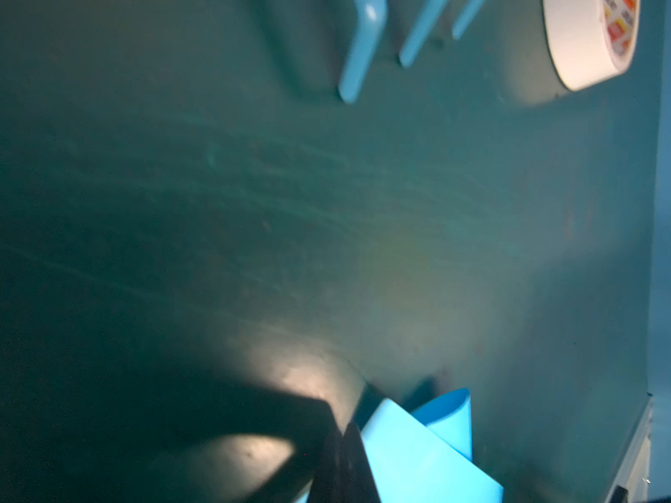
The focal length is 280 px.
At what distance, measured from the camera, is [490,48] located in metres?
0.138

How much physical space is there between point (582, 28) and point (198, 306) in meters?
0.230

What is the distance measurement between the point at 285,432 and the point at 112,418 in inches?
1.79

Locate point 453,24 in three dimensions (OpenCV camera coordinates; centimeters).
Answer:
(5.0, -8.9, 12.0)

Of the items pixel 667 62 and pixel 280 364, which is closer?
pixel 280 364

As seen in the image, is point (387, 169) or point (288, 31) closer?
point (288, 31)

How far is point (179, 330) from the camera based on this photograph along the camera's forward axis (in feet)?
0.232

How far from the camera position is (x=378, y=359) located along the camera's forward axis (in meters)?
0.107

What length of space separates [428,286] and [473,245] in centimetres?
3.7

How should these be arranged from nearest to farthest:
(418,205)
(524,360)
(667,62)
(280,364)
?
(280,364) → (418,205) → (524,360) → (667,62)

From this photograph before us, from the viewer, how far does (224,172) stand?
7.5 cm

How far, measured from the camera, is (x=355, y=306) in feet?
0.327

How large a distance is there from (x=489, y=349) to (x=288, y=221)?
132 mm

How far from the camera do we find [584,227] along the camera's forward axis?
0.222 metres

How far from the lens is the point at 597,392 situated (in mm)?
268

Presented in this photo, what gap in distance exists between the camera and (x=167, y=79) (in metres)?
0.068

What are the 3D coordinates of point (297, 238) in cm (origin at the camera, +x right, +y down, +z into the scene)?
(-1.2, -0.4, 8.7)

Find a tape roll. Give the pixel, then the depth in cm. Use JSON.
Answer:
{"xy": [584, 43], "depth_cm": 16.0}
